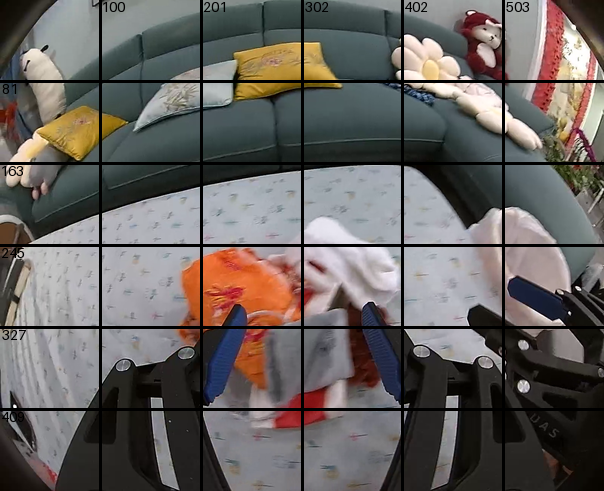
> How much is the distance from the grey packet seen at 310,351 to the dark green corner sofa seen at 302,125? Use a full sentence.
A straight line from the grey packet seen at 310,351 to the dark green corner sofa seen at 302,125 would be 71.3 centimetres long.
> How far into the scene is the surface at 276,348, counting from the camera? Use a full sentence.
The picture puts the surface at 276,348 at a depth of 16.6 centimetres.
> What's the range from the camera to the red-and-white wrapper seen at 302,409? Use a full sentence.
In this image, the depth of the red-and-white wrapper seen at 302,409 is roughly 16.9 centimetres.
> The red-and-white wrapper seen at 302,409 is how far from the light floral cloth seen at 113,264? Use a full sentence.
The real-world distance between the light floral cloth seen at 113,264 and the red-and-white wrapper seen at 302,409 is approximately 36.5 centimetres.
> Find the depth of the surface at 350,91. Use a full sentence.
The surface at 350,91 lies at roughly 77.4 centimetres from the camera.
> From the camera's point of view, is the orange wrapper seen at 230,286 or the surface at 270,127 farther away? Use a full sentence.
As for the surface at 270,127 and the orange wrapper seen at 230,286, the farther away is the surface at 270,127.
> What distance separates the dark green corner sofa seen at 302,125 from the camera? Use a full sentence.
Looking through the camera, the dark green corner sofa seen at 302,125 is about 70.3 centimetres away.
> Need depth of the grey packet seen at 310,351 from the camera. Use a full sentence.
From the lens, the grey packet seen at 310,351 is about 18.9 centimetres away.
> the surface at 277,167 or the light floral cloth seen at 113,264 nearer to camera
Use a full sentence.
Depth-wise, of the surface at 277,167 and the light floral cloth seen at 113,264, the nearer is the light floral cloth seen at 113,264.
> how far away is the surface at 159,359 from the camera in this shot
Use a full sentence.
From where the picture was taken, the surface at 159,359 is about 21.9 centimetres away.
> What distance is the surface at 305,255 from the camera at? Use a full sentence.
Along the camera's viewing axis, the surface at 305,255 is 24.0 centimetres out.
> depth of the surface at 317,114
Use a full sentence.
The z-distance from the camera to the surface at 317,114 is 70.5 centimetres.
